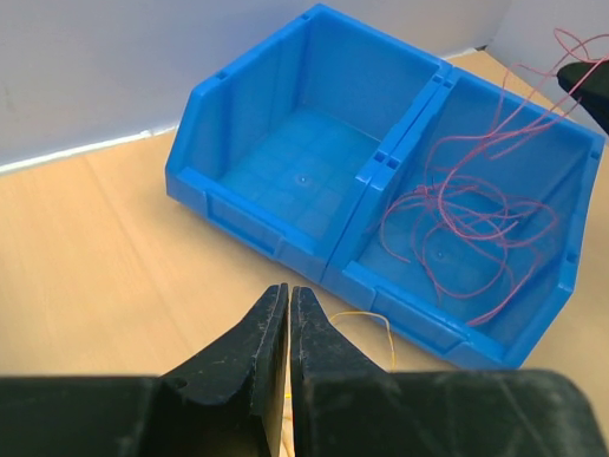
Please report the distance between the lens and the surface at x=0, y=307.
Approximately 13 inches.

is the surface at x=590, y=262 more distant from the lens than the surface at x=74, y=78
Yes.

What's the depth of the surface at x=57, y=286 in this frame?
Approximately 14 inches.

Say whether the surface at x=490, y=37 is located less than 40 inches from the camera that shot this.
Yes.

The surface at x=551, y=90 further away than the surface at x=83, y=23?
Yes.

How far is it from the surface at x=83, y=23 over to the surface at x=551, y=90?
Approximately 24 inches.

